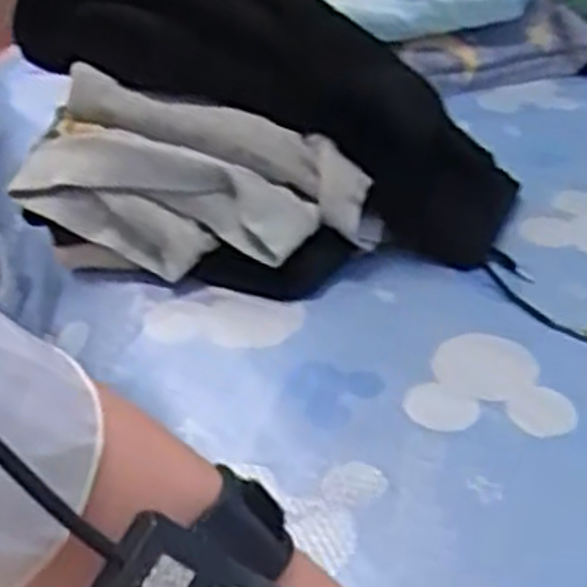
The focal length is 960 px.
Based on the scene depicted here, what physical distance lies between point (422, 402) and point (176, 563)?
48.7 centimetres

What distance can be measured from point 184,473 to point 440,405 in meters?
0.45

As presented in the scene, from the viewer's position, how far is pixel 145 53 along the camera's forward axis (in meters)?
0.88

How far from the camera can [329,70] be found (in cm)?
85.6

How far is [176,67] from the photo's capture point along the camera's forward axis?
2.897ft

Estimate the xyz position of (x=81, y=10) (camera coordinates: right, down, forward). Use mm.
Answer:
(-172, -234, 887)

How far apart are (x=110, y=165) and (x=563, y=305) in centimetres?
41.5

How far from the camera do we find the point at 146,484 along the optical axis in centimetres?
31.5

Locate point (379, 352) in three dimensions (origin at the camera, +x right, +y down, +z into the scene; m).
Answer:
(0.072, 0.049, 0.790)

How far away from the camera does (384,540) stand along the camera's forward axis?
61.5cm

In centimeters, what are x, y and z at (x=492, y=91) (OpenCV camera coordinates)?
(26.1, -26.2, 126.1)

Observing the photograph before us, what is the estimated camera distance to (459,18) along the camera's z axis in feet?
4.11

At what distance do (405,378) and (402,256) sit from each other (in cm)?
18.2

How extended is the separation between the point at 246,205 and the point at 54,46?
219 mm

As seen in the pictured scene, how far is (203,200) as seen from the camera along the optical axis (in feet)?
2.83

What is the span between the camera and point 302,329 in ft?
2.71

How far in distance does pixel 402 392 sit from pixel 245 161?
249mm

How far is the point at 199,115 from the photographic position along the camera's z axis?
86.5 cm
